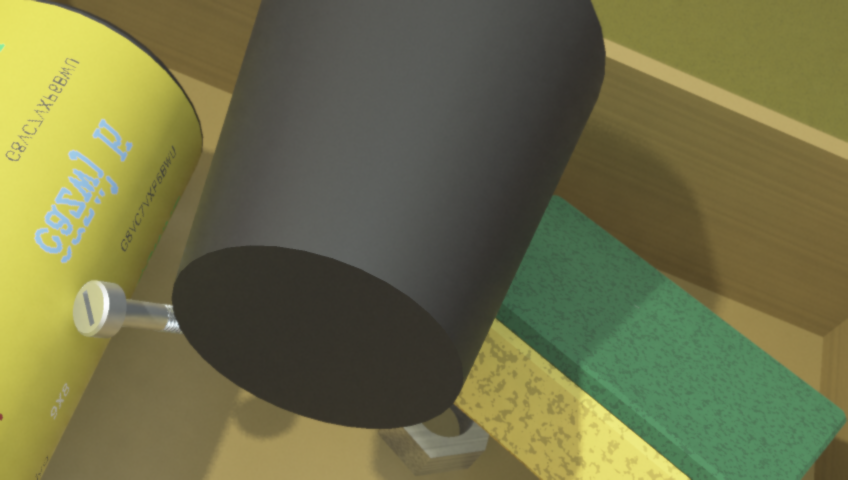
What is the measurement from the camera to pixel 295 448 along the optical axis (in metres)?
0.291

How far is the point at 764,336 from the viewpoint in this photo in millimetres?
354

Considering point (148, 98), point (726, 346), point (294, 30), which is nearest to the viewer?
point (294, 30)

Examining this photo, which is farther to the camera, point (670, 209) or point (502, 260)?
point (670, 209)

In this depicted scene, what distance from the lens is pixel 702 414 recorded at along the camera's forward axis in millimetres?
259

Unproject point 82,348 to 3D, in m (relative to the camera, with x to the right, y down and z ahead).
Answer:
(-0.071, 0.023, 0.240)

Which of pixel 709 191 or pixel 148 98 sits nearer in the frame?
pixel 148 98

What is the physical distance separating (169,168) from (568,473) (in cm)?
11.5

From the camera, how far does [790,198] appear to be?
0.315m

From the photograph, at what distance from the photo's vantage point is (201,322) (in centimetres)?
21.6

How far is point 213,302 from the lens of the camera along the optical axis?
8.26 inches

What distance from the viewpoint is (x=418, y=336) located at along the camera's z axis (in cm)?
20.1

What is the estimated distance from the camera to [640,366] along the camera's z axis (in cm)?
26.4

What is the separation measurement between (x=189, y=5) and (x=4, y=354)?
13.1cm

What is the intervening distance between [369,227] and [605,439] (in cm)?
9.2

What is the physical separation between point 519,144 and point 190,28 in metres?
0.141

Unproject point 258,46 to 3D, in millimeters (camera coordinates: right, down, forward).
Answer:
(-33, -39, 230)
